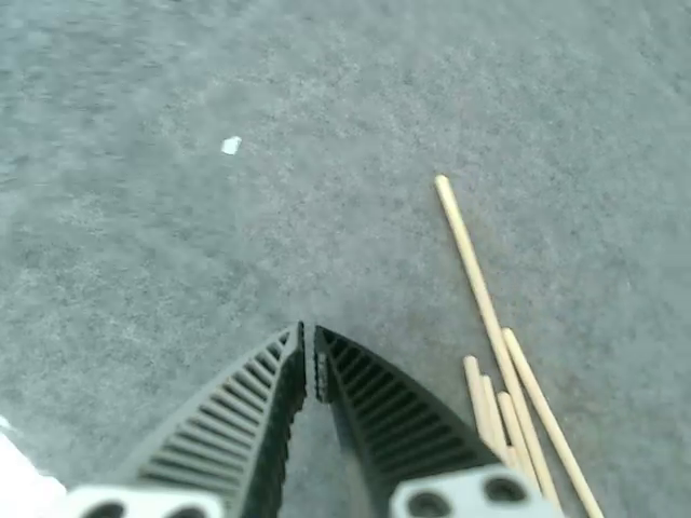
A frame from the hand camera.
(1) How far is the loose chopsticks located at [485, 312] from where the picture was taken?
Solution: 0.227 m
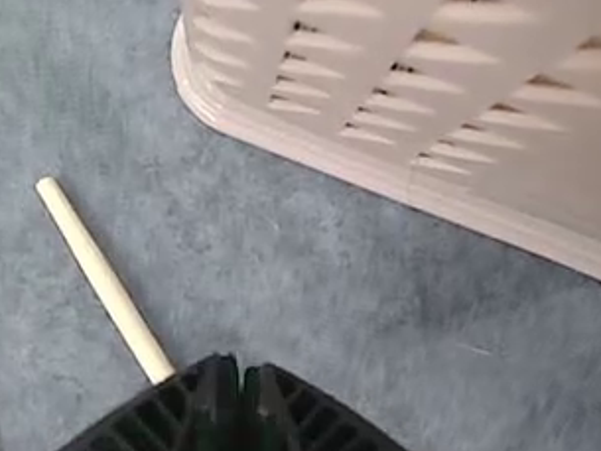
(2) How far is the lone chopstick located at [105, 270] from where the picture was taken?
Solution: 0.202 m
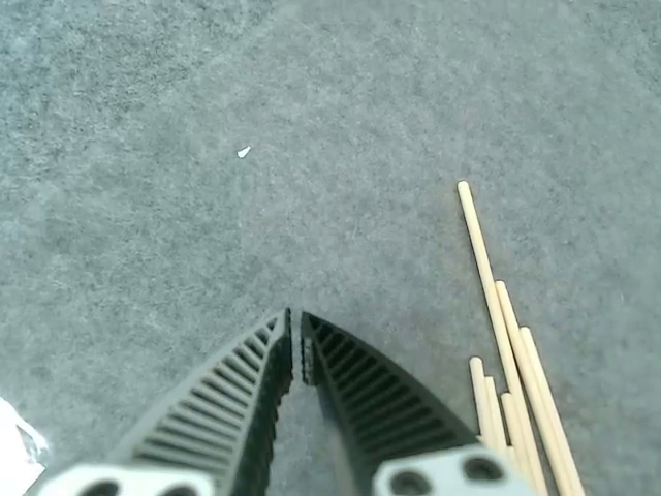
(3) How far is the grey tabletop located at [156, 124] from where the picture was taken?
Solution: 0.207 m
